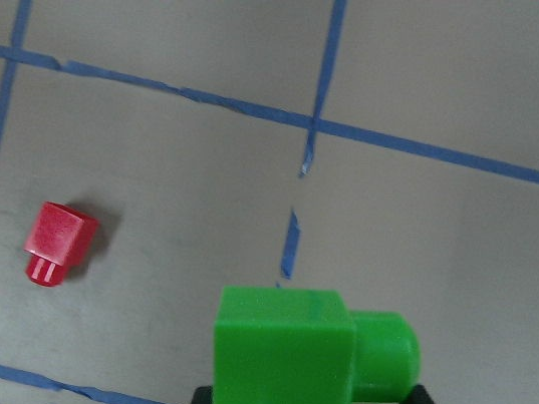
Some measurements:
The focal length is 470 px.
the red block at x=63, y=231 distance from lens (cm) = 32.5
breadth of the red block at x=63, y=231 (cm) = 4.0
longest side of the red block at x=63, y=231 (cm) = 5.8
